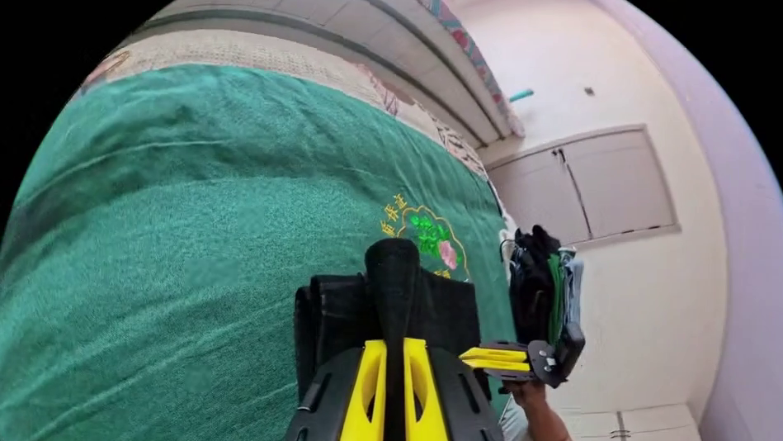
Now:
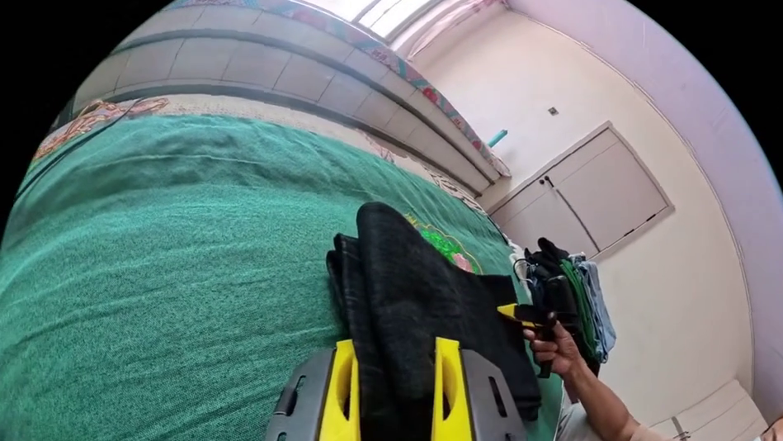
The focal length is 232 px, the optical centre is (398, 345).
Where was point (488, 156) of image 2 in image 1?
[505, 111]
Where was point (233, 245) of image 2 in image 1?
[191, 296]
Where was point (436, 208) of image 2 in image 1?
[433, 180]
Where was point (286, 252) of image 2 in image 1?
[252, 293]
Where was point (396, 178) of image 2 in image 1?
[395, 143]
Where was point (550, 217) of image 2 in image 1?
[553, 190]
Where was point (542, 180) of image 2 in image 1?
[555, 151]
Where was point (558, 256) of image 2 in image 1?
[548, 248]
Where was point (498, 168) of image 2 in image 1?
[512, 126]
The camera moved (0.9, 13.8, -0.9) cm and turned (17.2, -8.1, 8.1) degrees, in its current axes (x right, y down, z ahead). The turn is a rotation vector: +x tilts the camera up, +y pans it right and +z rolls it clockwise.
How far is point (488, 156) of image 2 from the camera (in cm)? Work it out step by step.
Match in image 1: (505, 111)
Lens distortion: too large to triangulate
Estimated depth ≈ 202.4 cm
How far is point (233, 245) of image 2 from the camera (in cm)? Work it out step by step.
Match in image 1: (191, 296)
Lens distortion: too large to triangulate
Estimated depth ≈ 19.4 cm
